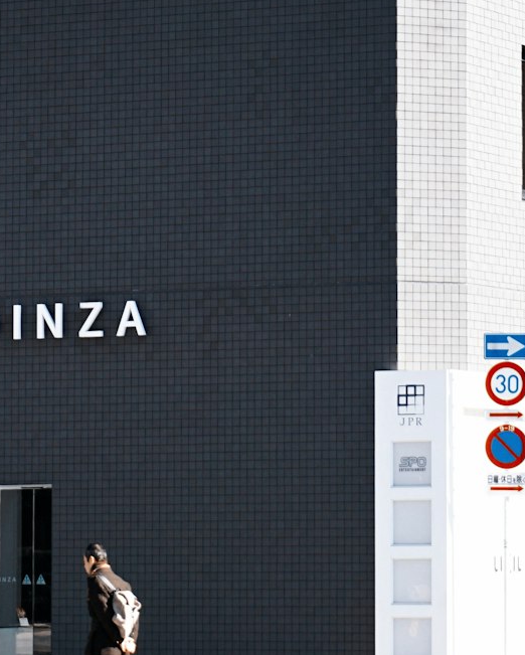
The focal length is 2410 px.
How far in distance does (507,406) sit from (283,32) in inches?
169

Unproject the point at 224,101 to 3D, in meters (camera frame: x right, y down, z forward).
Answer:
(-0.37, -2.23, 23.70)

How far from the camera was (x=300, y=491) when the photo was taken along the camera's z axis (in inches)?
915

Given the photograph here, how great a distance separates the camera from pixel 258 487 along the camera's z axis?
2339cm

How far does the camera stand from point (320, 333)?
23302 millimetres

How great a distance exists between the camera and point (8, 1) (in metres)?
24.5

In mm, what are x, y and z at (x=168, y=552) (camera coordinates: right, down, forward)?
(-919, 2201, 23579)

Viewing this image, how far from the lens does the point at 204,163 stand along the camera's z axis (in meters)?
23.7

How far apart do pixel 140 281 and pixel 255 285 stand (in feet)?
3.92

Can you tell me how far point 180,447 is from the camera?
23665 mm

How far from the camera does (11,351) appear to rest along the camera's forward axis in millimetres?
24246

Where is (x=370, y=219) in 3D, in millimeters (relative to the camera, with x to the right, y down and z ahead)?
(1040, -1036, 23195)

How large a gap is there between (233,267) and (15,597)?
4186 millimetres

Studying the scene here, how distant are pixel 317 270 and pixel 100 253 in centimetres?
224

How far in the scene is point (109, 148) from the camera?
24.0 m

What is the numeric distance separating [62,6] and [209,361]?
12.9 feet

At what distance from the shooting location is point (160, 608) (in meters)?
23.6

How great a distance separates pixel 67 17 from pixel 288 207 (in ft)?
10.1
